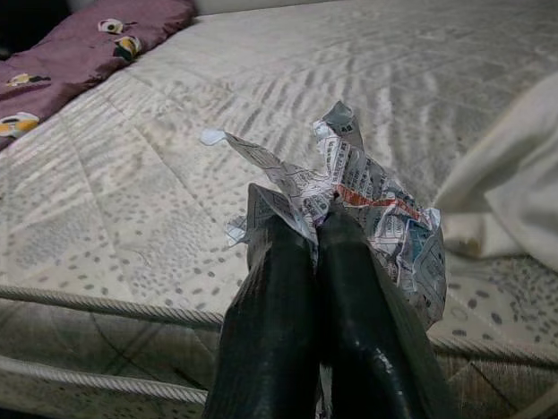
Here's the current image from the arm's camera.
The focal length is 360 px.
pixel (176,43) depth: 1.099 m
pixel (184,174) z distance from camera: 0.463 m
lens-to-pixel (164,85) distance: 0.780 m
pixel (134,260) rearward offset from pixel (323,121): 0.216 m
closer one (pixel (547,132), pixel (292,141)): pixel (547,132)
